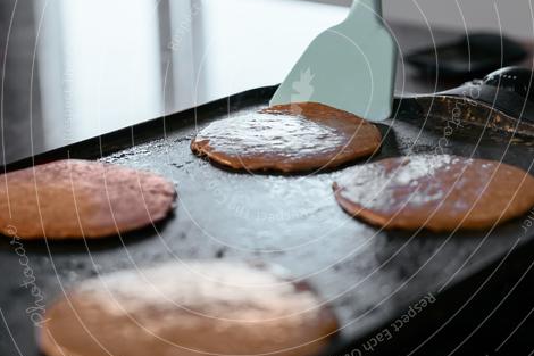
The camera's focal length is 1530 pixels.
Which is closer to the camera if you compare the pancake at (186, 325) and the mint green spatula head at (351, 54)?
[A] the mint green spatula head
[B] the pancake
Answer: B
